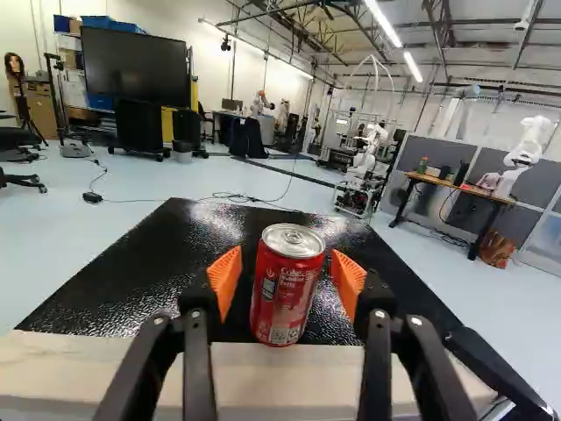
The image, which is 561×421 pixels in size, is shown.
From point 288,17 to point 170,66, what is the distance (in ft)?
15.40

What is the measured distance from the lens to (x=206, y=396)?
82 mm

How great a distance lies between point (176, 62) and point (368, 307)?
400.7 centimetres

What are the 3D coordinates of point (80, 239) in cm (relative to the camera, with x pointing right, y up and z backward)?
(-148.1, -13.5, -146.2)

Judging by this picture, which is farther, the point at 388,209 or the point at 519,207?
the point at 388,209

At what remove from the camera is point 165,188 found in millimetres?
2651

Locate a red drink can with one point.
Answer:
(287,294)

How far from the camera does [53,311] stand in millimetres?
200

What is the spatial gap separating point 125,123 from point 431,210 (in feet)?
16.44

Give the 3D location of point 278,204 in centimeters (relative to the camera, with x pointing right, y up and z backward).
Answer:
(-14.3, 21.2, -282.2)

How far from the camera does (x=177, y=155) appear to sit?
384.5cm

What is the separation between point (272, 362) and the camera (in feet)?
0.60

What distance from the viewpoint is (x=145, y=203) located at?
2.17 metres

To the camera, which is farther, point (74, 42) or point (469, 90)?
point (74, 42)

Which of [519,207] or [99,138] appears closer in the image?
[519,207]

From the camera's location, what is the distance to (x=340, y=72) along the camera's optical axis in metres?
7.37

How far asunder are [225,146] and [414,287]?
697.3 centimetres

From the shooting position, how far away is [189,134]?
4.20 meters
